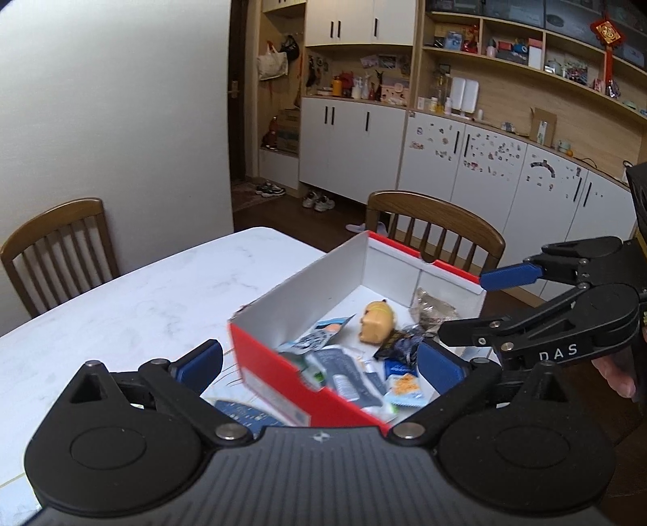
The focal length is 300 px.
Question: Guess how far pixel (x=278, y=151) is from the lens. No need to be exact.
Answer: about 272 cm

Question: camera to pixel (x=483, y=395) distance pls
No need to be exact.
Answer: about 7 cm

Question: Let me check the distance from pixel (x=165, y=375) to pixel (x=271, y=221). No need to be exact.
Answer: about 237 cm

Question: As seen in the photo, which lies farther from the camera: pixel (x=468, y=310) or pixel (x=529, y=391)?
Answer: pixel (x=468, y=310)

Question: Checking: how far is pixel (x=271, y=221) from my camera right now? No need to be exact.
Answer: about 240 cm

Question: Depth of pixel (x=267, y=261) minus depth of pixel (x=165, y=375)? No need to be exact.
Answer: about 49 cm

